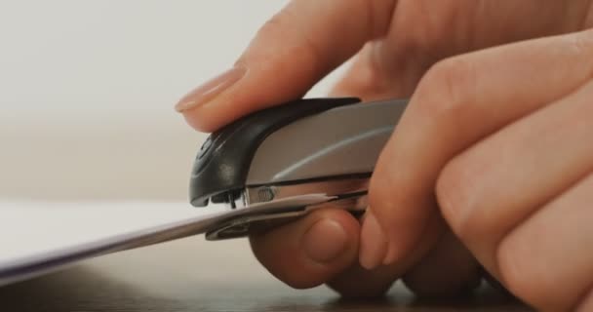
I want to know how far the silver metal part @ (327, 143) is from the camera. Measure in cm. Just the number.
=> 26.3
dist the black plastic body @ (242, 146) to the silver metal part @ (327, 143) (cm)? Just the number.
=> 1.8
